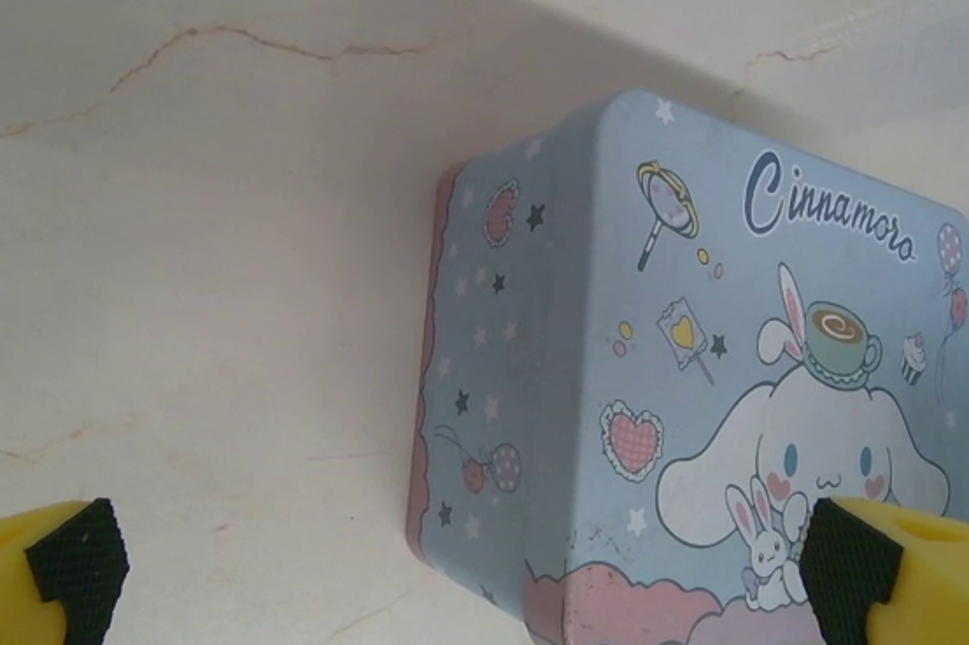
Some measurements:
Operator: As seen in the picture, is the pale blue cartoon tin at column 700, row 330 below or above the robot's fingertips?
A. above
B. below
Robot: A
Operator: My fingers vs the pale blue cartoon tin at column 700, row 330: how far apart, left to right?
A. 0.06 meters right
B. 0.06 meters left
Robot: A
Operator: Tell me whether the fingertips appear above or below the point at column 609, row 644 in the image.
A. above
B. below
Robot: A
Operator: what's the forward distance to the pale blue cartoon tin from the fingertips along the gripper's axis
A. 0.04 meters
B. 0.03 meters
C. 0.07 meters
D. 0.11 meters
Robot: C
